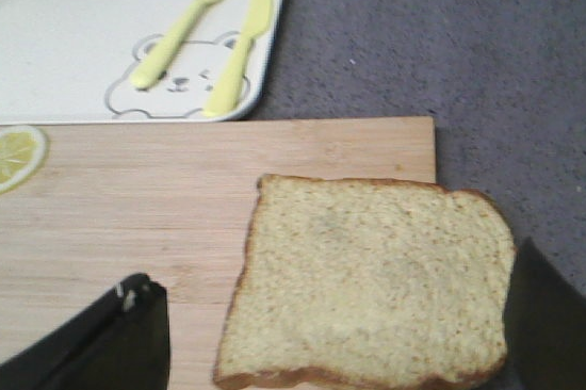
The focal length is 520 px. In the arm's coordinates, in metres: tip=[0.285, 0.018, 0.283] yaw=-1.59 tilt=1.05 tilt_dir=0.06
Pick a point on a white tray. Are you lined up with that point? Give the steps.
White tray: at (66, 37)
Where the gripper would land if lowered vertically: below the picture
Offset right in the picture ~ -0.254 m
Offset up in the picture ~ 0.336 m
Picture right, in the arm's axes = (cos(yaw), sin(yaw)) = (cos(-1.59), sin(-1.59)) = (-0.019, -1.000)
Picture up, in the arm's axes = (-sin(yaw), cos(yaw)) = (1.000, -0.019)
Move = offset right * picture right + offset up * picture up = -0.254 * (-0.019, -1.000) + 0.336 * (1.000, -0.019) = (0.341, 0.248) m
Goal = tip + move = (0.285, 0.018) + (0.341, 0.248) = (0.626, 0.266) m
Length of the move = sqrt(0.341**2 + 0.248**2) = 0.422 m
Lined up (within 0.02 m)? 0.422 >= 0.02, so no
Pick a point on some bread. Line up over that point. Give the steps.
Bread: at (372, 287)
Where the gripper would land if lowered vertically: below the picture
Offset right in the picture ~ 0.001 m
Offset up in the picture ~ 0.071 m
Picture right, in the arm's axes = (cos(yaw), sin(yaw)) = (cos(-1.59), sin(-1.59)) = (-0.019, -1.000)
Picture up, in the arm's axes = (-sin(yaw), cos(yaw)) = (1.000, -0.019)
Move = offset right * picture right + offset up * picture up = 0.001 * (-0.019, -1.000) + 0.071 * (1.000, -0.019) = (0.071, -0.002) m
Goal = tip + move = (0.285, 0.018) + (0.071, -0.002) = (0.356, 0.016) m
Length of the move = sqrt(0.071**2 + (-0.002)**2) = 0.071 m
Lined up before moving (within 0.02 m)? 0.071 >= 0.02, so no
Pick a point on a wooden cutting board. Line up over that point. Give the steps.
Wooden cutting board: at (153, 199)
Where the gripper would land if lowered vertically: below the picture
Offset right in the picture ~ -0.134 m
Offset up in the picture ~ 0.145 m
Picture right, in the arm's axes = (cos(yaw), sin(yaw)) = (cos(-1.59), sin(-1.59)) = (-0.019, -1.000)
Picture up, in the arm's axes = (-sin(yaw), cos(yaw)) = (1.000, -0.019)
Move = offset right * picture right + offset up * picture up = -0.134 * (-0.019, -1.000) + 0.145 * (1.000, -0.019) = (0.148, 0.131) m
Goal = tip + move = (0.285, 0.018) + (0.148, 0.131) = (0.433, 0.149) m
Length of the move = sqrt(0.148**2 + 0.131**2) = 0.198 m
Lined up before moving (within 0.02 m)? 0.198 >= 0.02, so no
